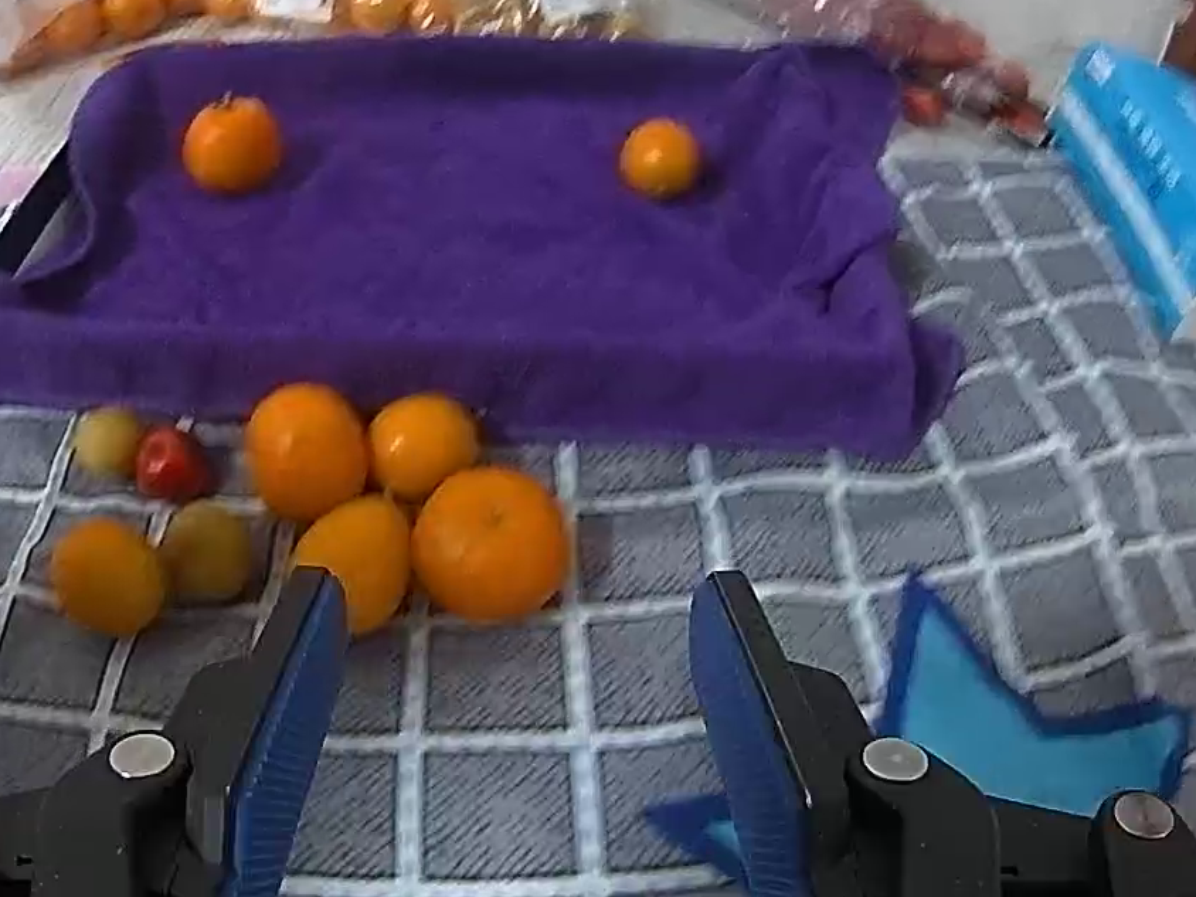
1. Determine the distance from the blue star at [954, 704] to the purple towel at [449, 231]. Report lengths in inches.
around 9.7 inches
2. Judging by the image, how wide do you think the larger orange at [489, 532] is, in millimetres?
around 41 millimetres
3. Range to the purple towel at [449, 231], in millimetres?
around 341 millimetres
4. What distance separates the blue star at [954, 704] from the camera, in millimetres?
around 206 millimetres
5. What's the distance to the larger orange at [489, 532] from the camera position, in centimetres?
around 22.0 centimetres
